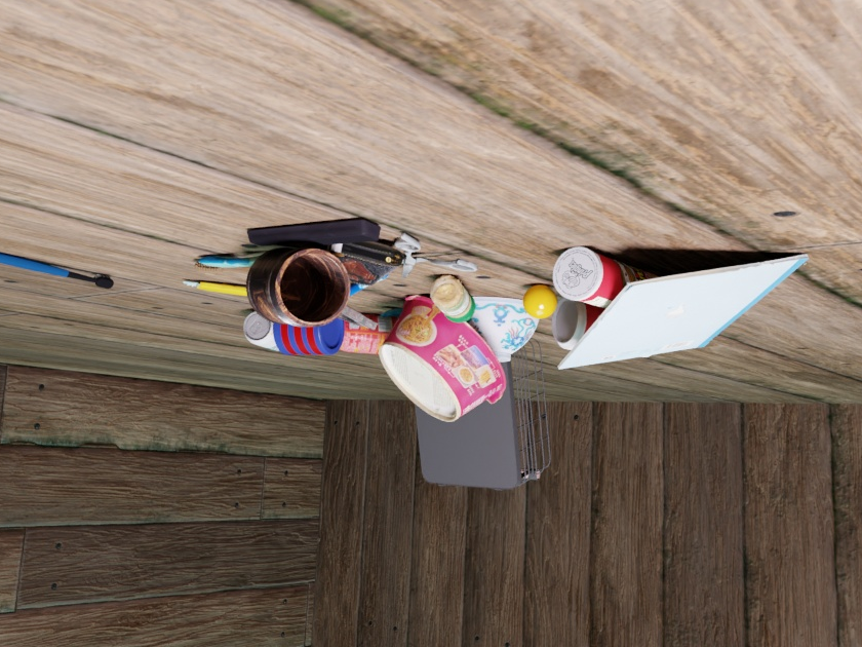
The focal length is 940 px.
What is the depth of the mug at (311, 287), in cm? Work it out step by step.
Edge pixels: (245, 287), (350, 287)
True size across the line of sight ≈ 10.4 cm
Size in the image = 350 − 245 = 105 px
Depth = focal length × true size / size in the image = 940 × 10.4 / 105 = 93.1 cm
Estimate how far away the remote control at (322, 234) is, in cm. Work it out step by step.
Edge pixels: (249, 240), (380, 228)
True size across the line of sight ≈ 12.4 cm
Size in the image = √((380 − 249)² + (240 − 228)²) = 132 px
Depth = focal length × true size / size in the image = 940 × 12.4 / 132 = 88.3 cm
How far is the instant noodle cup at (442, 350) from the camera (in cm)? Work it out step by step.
Edge pixels: (404, 300), (501, 397)
True size across the line of sight ≈ 18.1 cm
Size in the image = √((501 − 404)² + (397 − 300)²) = 137 px
Depth = focal length × true size / size in the image = 940 × 18.1 / 137 = 124.2 cm
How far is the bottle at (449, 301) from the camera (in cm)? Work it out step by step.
Edge pixels: (435, 279), (471, 317)
True size across the line of sight ≈ 6.3 cm
Size in the image = √((471 − 435)² + (317 − 279)²) = 52 px
Depth = focal length × true size / size in the image = 940 × 6.3 / 52 = 113.9 cm
